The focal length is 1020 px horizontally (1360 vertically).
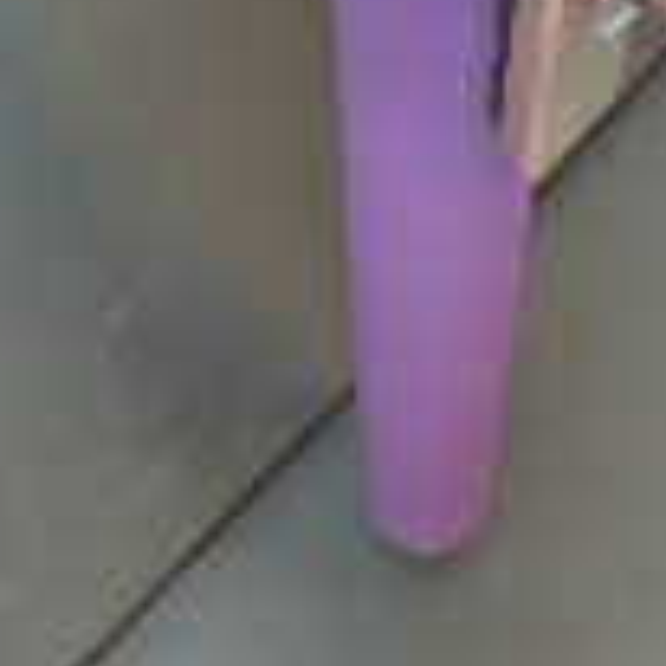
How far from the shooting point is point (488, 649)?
0.261 m

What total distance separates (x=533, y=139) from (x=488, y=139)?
0.070 ft

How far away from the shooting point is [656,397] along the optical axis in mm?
284

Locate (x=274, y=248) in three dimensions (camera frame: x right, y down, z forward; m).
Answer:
(-0.015, -0.017, 0.265)

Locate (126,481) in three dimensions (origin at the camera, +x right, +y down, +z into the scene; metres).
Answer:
(-0.050, 0.027, 0.255)

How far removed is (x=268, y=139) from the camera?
0.261 metres

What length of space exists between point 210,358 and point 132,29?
0.065 meters

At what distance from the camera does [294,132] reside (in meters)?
0.264

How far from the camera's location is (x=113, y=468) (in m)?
0.253

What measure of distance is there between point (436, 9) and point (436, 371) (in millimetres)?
79

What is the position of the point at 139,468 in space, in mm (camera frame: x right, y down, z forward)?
(-48, 25, 256)

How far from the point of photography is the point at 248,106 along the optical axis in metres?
0.257

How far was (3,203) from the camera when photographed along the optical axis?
9.20 inches

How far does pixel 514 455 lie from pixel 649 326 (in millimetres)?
52

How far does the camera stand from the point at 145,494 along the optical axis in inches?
10.15

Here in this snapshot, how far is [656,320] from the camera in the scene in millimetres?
293

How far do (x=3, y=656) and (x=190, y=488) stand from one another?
5.2 cm

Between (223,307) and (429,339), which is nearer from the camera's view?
(429,339)
